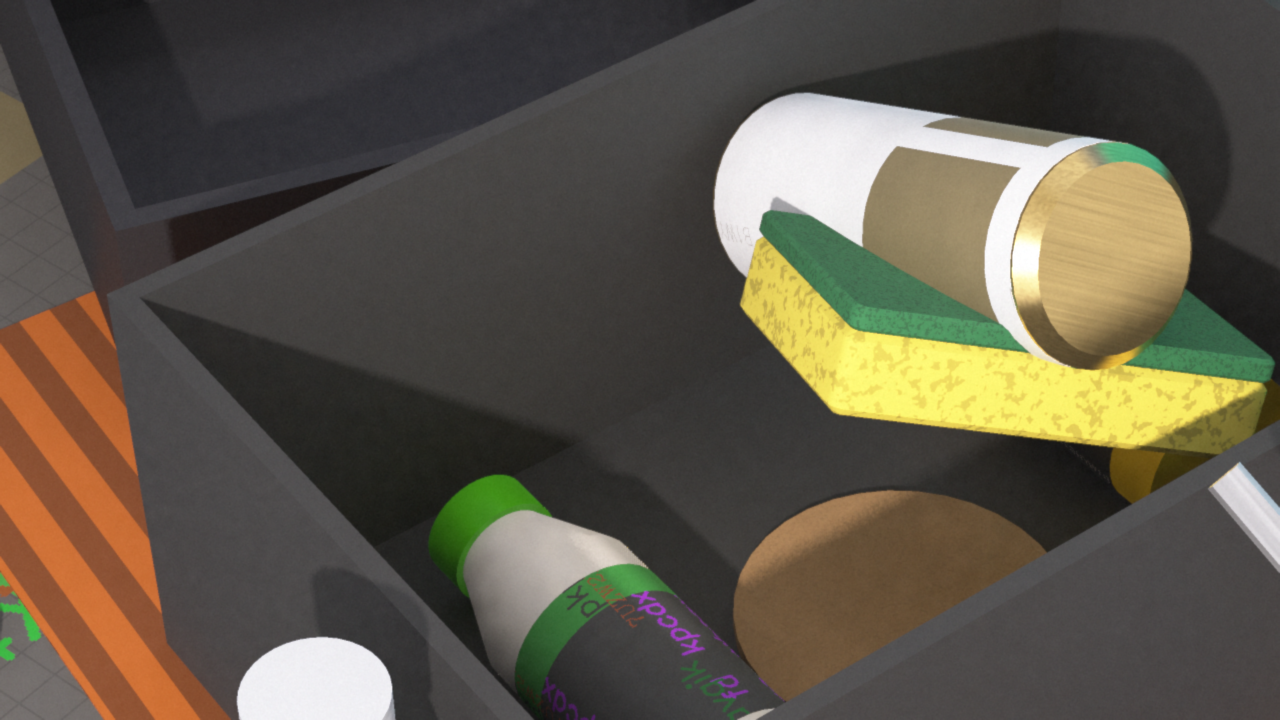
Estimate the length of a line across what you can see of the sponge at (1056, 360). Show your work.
True span ~ 12.8 cm
Endpoints: (742, 298), (1263, 401)
Span in the image = sqrt((1263 - 742)**2 + (401 - 298)**2) = 531 px
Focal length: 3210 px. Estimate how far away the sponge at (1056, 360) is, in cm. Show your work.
Distance from the camera = focal length * true span / span in the image = 3210 * 12.8 / 531 = 77.4 cm
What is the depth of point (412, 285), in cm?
80.2
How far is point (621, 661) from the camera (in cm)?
76.0
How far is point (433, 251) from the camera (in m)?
0.800
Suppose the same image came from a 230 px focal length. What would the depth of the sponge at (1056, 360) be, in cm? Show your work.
Distance from the camera = focal length * true span / span in the image = 230 * 12.8 / 531 = 5.5 cm
